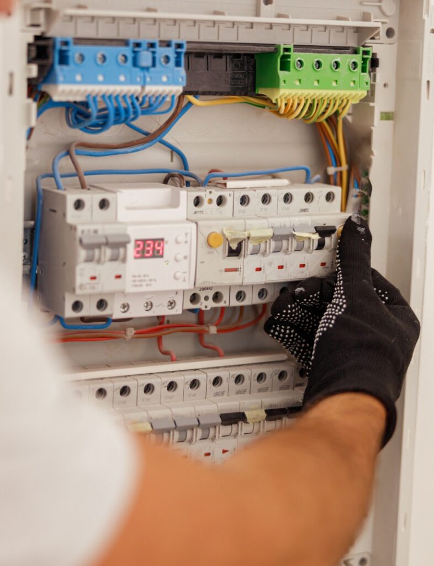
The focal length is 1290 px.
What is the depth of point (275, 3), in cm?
101.7
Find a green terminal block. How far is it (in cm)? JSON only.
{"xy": [312, 74], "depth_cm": 103.5}
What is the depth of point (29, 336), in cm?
62.2
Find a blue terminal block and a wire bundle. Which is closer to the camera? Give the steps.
Blue terminal block: pixel (115, 69), depth ≈ 95.0 cm
Wire bundle: pixel (160, 330), depth ≈ 107.8 cm
Comparison: 95.0 < 107.8
Closer to the camera: blue terminal block
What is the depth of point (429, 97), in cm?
107.6
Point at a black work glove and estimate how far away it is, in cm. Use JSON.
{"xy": [349, 328], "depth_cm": 100.7}
